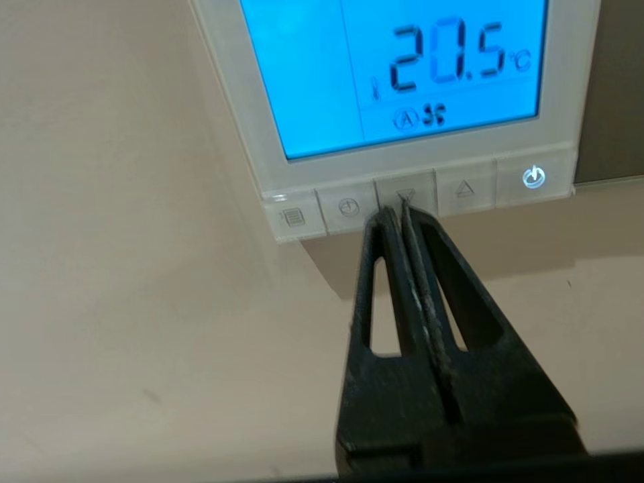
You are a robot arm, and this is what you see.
- depth difference (the spot at pixel 525,298 farther than the spot at pixel 380,175): 0.06 metres
- proximity winner the spot at pixel 136,178 vs the spot at pixel 350,153: The spot at pixel 350,153
- the spot at pixel 333,358/the spot at pixel 511,96 farther from lens: The spot at pixel 333,358
- distance camera to the spot at pixel 291,142: 0.11 metres
- the spot at pixel 525,298 ↔ the spot at pixel 380,175 distance: 0.10 metres
